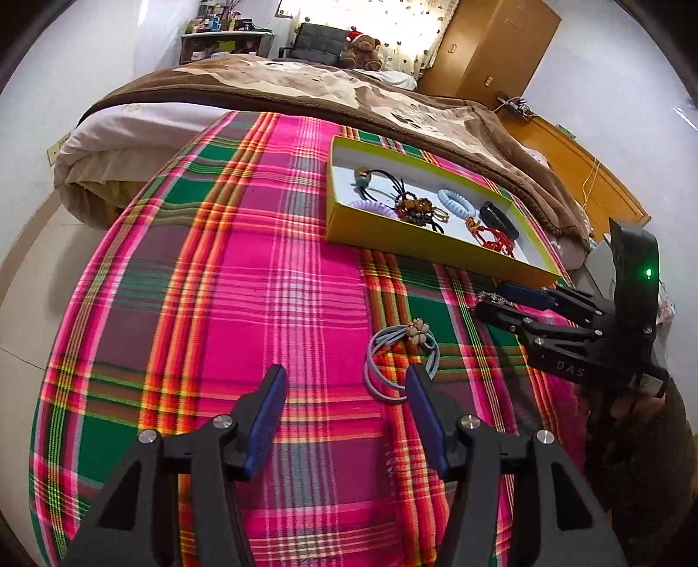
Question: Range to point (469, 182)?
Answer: 12.1 inches

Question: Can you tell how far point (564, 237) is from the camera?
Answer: 25.8 inches

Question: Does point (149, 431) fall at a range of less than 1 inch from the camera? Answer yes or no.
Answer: No

